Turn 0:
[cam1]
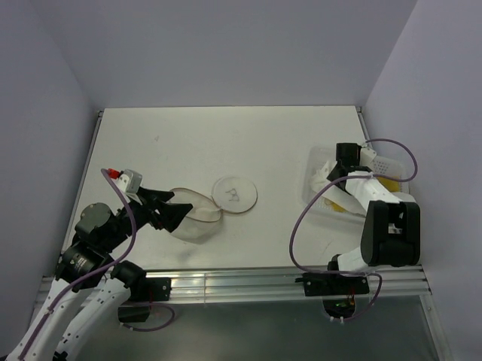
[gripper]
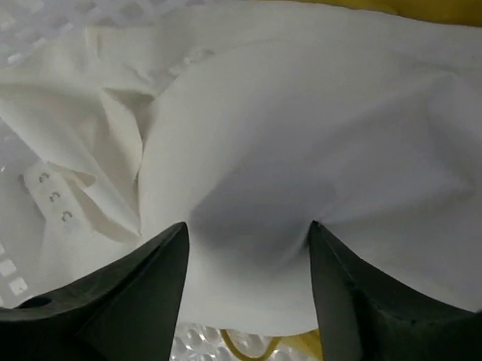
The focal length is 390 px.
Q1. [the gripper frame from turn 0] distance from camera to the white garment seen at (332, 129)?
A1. The white garment seen at (332, 129) lies at roughly 15.4 centimetres from the camera.

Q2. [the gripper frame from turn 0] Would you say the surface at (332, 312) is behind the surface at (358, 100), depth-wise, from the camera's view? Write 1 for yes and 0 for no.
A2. 0

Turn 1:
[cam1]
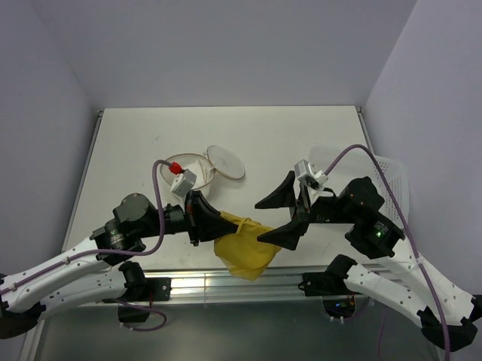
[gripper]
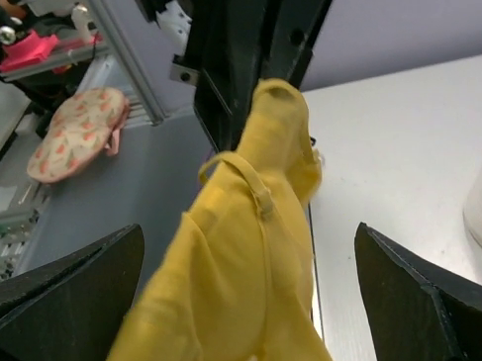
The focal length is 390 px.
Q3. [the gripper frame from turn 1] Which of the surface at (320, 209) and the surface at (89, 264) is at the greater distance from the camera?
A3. Of the surface at (320, 209) and the surface at (89, 264), the one sitting further away is the surface at (320, 209).

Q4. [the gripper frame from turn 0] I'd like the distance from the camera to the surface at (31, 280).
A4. The surface at (31, 280) sits 21.2 centimetres from the camera.

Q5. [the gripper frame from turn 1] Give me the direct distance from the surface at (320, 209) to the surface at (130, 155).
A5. From the surface at (320, 209) to the surface at (130, 155) it is 43.4 centimetres.

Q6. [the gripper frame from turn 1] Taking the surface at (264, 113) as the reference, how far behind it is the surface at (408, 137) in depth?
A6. The depth offset of the surface at (408, 137) relative to the surface at (264, 113) is 46.0 centimetres.

